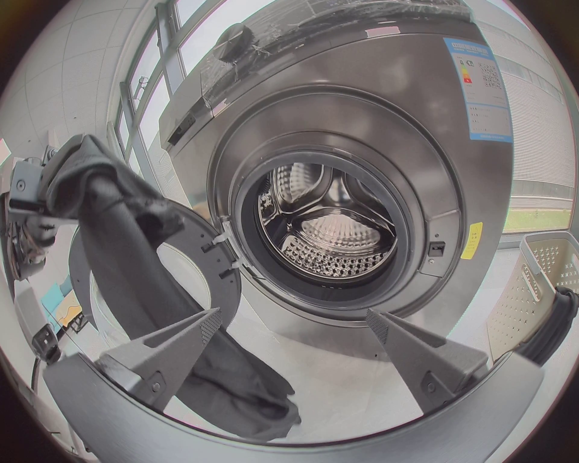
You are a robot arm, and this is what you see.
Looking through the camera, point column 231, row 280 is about 355 millimeters away.
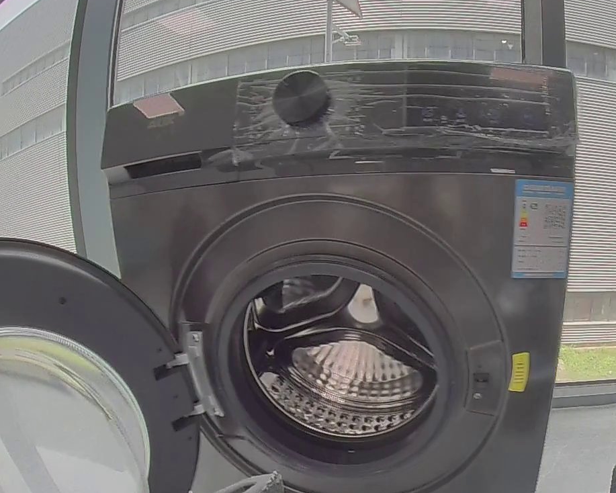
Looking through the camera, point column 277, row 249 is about 430 millimeters away.
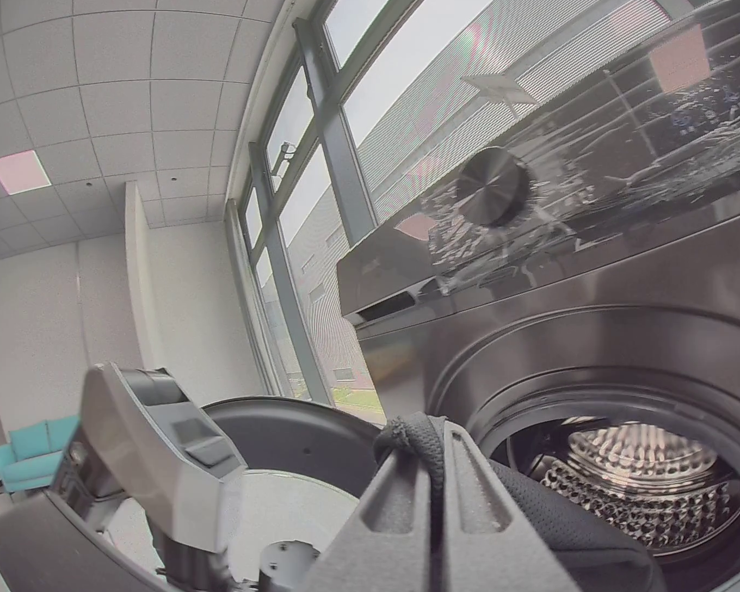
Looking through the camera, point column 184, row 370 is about 3295 millimeters away.
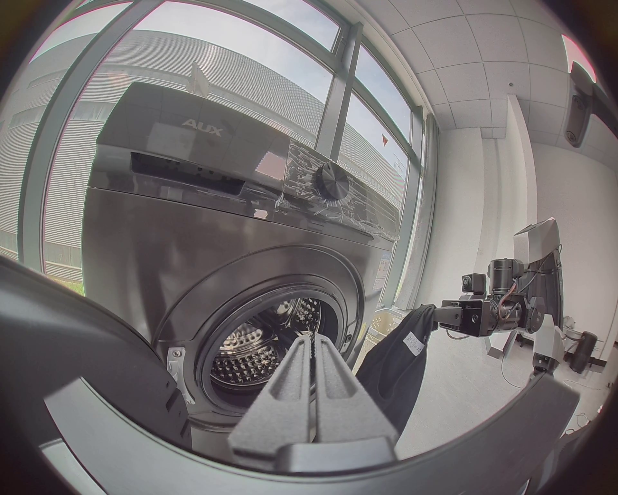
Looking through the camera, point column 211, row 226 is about 167 millimeters away.
